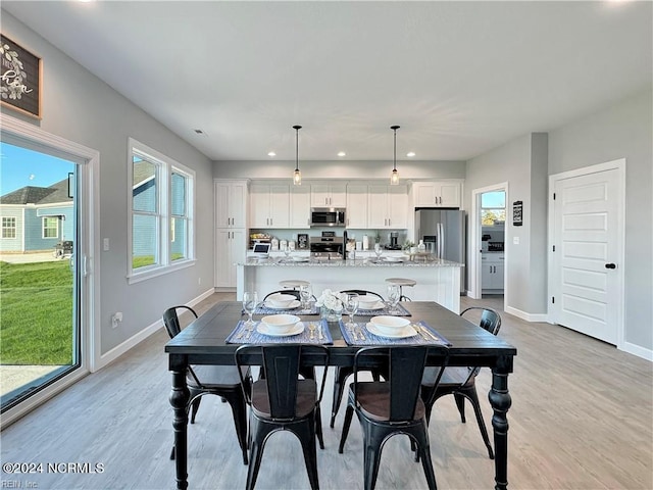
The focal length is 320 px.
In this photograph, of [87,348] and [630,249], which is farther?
[630,249]

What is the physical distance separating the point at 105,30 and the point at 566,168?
5.18 metres

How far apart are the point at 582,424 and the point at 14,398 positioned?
3.91m

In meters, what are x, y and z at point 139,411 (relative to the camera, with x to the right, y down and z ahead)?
(-1.34, 1.19, 2.28)

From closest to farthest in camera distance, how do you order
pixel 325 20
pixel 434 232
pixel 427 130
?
pixel 325 20, pixel 427 130, pixel 434 232

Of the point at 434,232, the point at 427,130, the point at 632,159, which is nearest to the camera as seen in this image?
the point at 632,159

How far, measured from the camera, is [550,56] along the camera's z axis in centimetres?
261

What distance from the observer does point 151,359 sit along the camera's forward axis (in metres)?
3.18

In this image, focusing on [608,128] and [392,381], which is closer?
[392,381]

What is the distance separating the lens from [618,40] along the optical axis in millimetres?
2402

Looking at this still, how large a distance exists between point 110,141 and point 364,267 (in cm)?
312

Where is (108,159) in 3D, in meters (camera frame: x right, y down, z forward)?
(-2.14, -0.84, 3.13)

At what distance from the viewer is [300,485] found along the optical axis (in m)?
1.63

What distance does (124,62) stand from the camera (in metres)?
2.71

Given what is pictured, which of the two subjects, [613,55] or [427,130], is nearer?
[613,55]

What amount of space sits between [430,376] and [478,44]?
2433mm

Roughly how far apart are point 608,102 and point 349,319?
3.92 m

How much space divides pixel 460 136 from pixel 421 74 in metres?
2.17

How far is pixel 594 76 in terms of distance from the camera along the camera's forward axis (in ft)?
9.65

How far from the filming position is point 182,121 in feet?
13.6

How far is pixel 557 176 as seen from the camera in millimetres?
4383

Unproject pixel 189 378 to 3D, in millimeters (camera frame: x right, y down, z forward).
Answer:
(-773, 750, 1797)

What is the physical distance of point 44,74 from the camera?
2354mm
